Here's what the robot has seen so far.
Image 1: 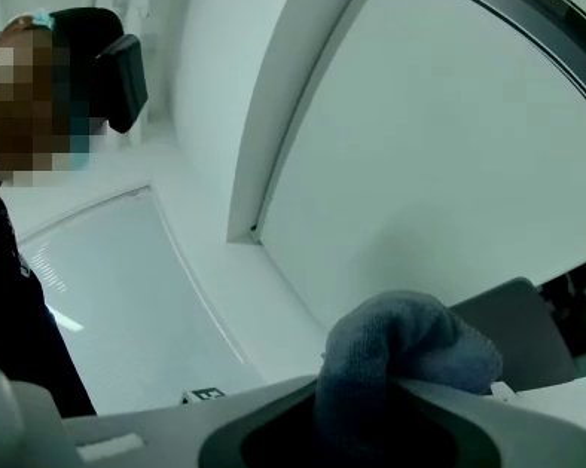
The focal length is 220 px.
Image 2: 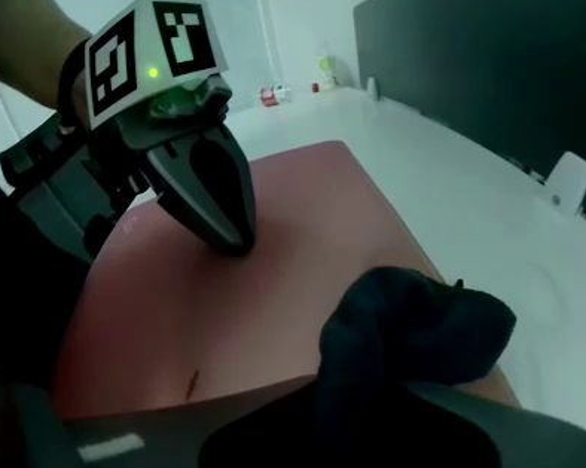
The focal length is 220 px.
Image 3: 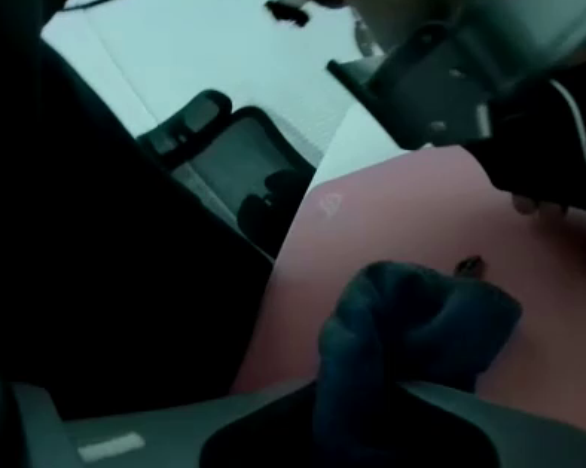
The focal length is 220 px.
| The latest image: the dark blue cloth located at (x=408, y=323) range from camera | 9 centimeters |
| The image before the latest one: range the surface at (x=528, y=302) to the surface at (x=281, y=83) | 91 centimeters |
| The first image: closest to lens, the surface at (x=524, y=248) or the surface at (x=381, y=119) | the surface at (x=524, y=248) |
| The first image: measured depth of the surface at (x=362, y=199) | 63 centimeters |
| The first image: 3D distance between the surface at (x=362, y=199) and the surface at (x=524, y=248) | 44 centimeters |
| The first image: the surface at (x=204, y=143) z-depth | 111 centimeters |
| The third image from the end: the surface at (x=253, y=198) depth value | 109 centimeters |
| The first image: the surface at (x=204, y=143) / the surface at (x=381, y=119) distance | 90 centimeters |
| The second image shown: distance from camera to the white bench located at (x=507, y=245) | 12 centimeters |
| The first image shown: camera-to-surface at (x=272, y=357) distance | 99 centimeters |
